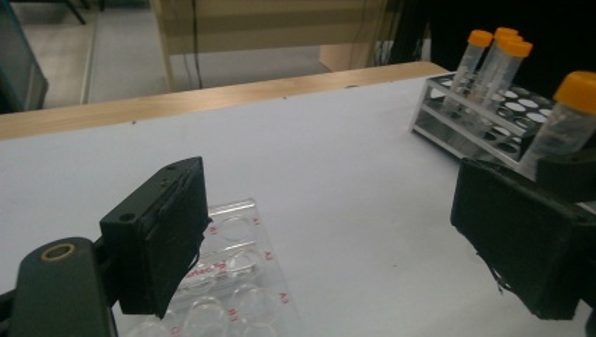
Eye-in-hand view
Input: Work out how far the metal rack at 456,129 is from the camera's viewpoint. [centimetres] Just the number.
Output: 33.6
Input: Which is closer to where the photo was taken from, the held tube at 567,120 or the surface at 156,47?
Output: held tube at 567,120
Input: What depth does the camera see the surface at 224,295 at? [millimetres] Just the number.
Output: 144
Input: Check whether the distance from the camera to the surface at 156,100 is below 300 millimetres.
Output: no
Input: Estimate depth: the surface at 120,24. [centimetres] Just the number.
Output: 282.6
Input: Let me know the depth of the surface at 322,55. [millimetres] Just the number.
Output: 2354
